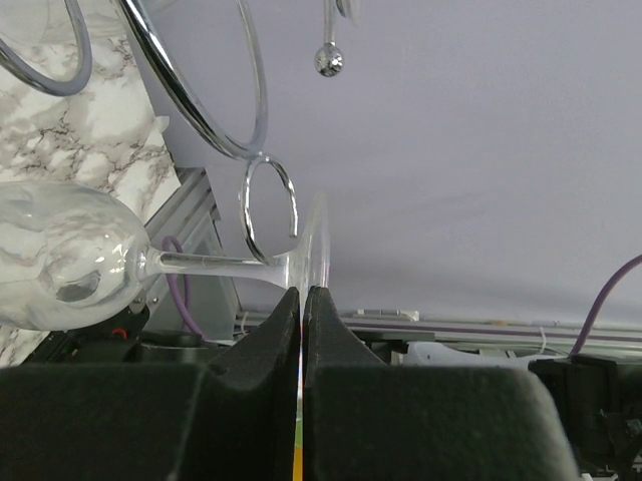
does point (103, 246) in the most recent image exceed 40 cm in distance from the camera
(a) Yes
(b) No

b

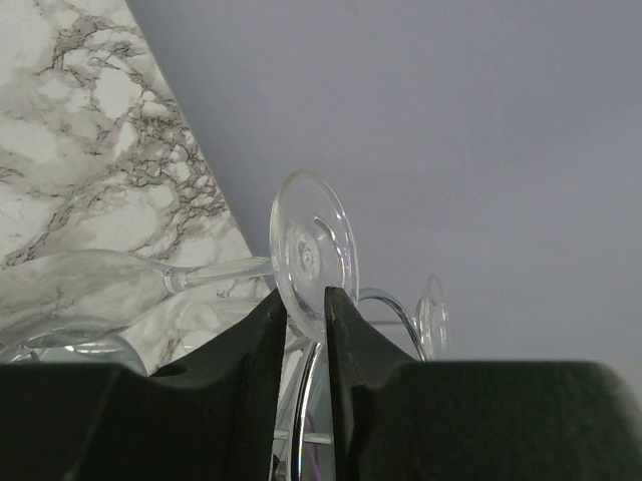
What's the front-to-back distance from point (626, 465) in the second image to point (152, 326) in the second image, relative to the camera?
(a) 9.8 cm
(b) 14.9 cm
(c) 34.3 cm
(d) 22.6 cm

c

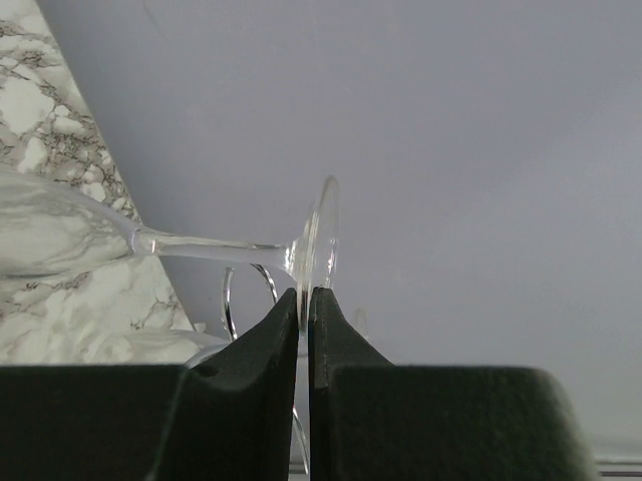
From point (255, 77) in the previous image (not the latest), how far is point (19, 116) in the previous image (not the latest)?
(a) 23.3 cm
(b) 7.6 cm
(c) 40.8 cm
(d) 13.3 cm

a

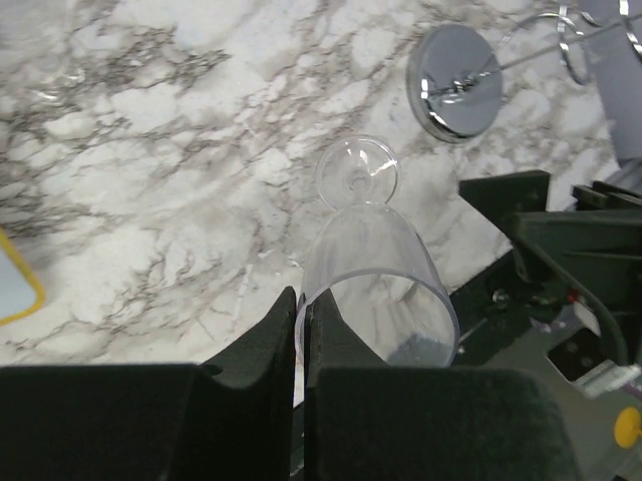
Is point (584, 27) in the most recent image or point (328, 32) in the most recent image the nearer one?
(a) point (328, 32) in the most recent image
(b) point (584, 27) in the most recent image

a

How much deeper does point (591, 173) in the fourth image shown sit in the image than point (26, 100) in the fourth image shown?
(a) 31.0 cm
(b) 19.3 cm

a

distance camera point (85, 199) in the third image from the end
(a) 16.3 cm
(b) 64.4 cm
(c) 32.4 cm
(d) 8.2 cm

c

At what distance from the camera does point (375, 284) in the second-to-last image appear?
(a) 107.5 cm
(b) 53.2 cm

b

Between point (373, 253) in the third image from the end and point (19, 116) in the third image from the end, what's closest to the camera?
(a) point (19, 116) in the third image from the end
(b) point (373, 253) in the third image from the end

a

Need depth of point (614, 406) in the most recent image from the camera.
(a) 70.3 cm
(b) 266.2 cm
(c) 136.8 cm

a

